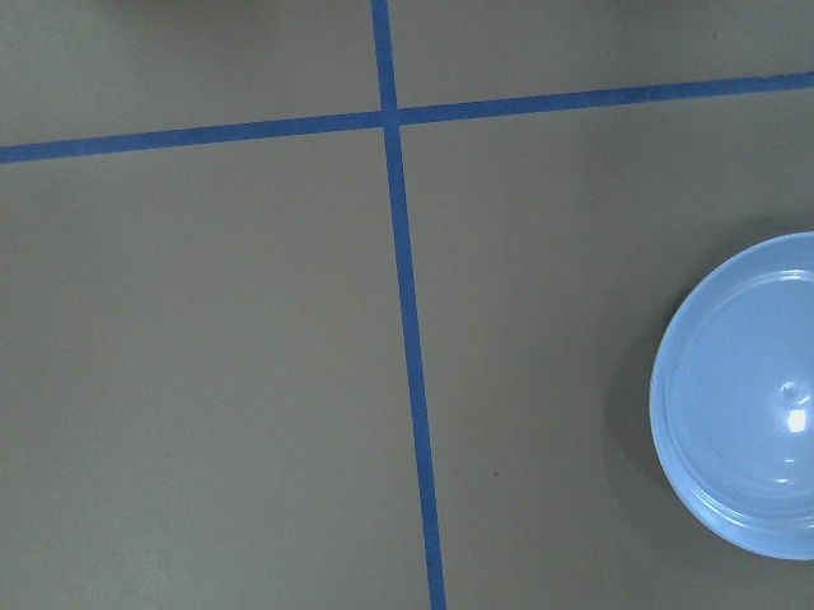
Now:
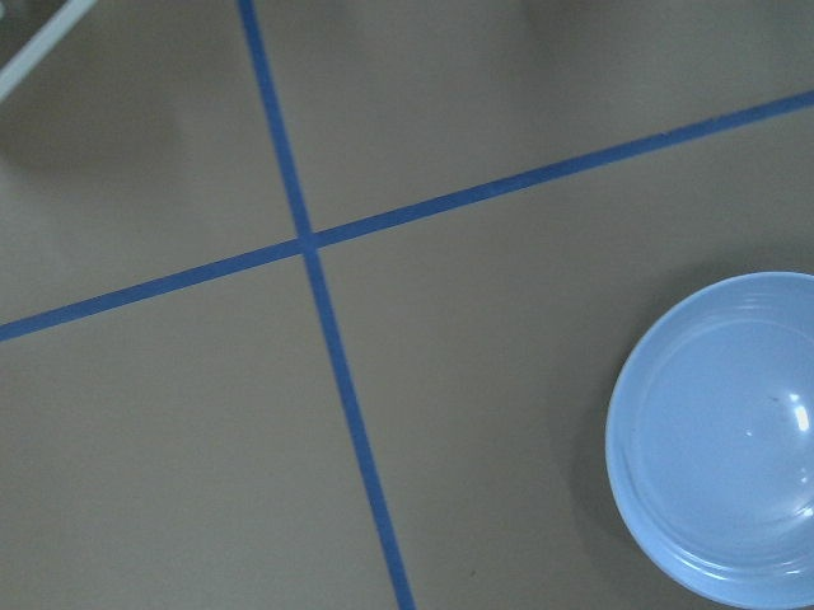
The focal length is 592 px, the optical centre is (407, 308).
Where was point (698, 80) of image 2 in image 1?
[810, 32]
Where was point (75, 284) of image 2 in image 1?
[149, 114]
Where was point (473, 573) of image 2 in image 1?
[492, 475]
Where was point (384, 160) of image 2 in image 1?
[484, 49]
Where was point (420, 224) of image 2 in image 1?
[507, 121]
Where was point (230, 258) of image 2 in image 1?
[311, 118]
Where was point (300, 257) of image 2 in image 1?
[381, 130]
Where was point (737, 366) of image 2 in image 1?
[788, 322]
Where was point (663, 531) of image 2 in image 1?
[685, 466]
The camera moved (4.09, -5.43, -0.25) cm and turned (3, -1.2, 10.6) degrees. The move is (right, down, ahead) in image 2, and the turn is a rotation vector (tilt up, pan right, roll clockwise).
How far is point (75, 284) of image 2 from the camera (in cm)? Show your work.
Match in image 1: (149, 114)
Lens distortion: small
Corrected for the turn = (149, 114) rotated by (-3, 1.2, -10.6) degrees = (139, 197)
Parallax in y = 197 - 284 = -87 px
Pixels from centre = 197 - 308 = -111 px
Depth = (focal length * move down - pixels from centre * move ahead) / parallax = (592 * (-5.43) - (-111) * (-0.25)) / (-87) = (-3214.56 - 27.75) / (-87) = -3242.31 / (-87) = 37.3 cm
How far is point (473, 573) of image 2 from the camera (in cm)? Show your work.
Match in image 1: (492, 475)
Lens distortion: small
Corrected for the turn = (492, 475) rotated by (-3, 1.2, -10.6) degrees = (539, 489)
Parallax in y = 489 - 573 = -84 px
Pixels from centre = 489 - 308 = 181 px
Depth = (focal length * move down - pixels from centre * move ahead) / parallax = (592 * (-5.43) - 181 * (-0.25)) / (-84) = (-3214.56 - (-45.25)) / (-84) = -3169.31 / (-84) = 37.7 cm
